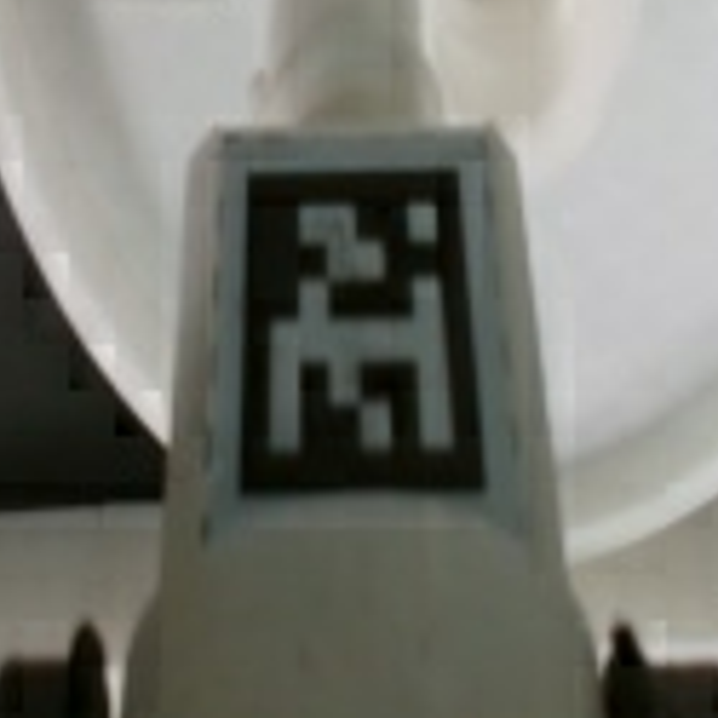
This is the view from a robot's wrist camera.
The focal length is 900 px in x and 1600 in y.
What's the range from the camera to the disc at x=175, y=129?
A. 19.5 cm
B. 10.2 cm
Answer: A. 19.5 cm
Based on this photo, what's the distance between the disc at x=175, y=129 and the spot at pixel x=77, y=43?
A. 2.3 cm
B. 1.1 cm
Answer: A. 2.3 cm
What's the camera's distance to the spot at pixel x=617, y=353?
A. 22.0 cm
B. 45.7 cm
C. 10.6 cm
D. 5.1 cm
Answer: A. 22.0 cm
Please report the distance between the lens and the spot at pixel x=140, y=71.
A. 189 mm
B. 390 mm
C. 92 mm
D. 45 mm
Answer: A. 189 mm
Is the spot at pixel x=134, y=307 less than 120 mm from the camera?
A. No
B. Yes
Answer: A. No
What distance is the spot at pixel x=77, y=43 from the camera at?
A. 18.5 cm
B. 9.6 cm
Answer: A. 18.5 cm
